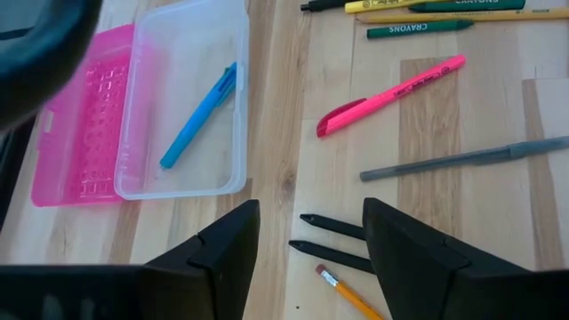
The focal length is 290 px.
Gripper needs to face the box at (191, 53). What's the shift across and up/down (centimeters)?
Left by 12.4 centimeters, up by 6.1 centimeters.
Which do the jaws come closer to, the pink highlighter or the pink plastic lid?
The pink highlighter.
Is the grey pen right of the gripper or left of it?
Right.
What's the range from the camera to the grey pen (centimeters)?
~22.3 centimeters.
How much further along its pointing direction must the tool tip go to reach the level of the box (centimeters)?
~26.7 centimeters.
